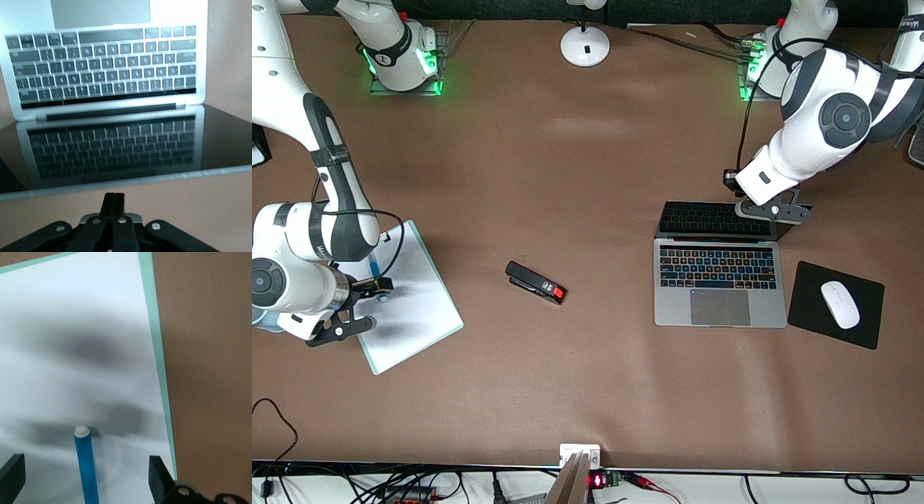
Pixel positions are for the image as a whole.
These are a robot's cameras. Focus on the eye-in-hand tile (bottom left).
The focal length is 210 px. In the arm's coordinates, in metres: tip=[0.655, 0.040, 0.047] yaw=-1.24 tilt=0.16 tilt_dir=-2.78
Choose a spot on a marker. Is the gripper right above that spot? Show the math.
Marker: at (86, 471)
Where the gripper would land: (90, 434)
Gap right in the picture ≈ -0.006 m
Gap up in the picture ≈ -0.038 m
Picture right, in the arm's axes = (cos(yaw), sin(yaw)) = (cos(-1.24), sin(-1.24)) = (0.325, -0.946)
Picture up, in the arm's axes = (-sin(yaw), cos(yaw)) = (0.946, 0.325)
Move = gap right × picture right + gap up × picture up = -0.006 × (0.325, -0.946) + (-0.038) × (0.946, 0.325) = (-0.038, -0.007) m
New position = tip + move = (0.655, 0.040) + (-0.038, -0.007) = (0.617, 0.033) m
Length of the move = √((-0.038)² + (-0.007)²) = 0.039 m
Lined up (within 0.02 m)? 0.039 ≥ 0.02, so no
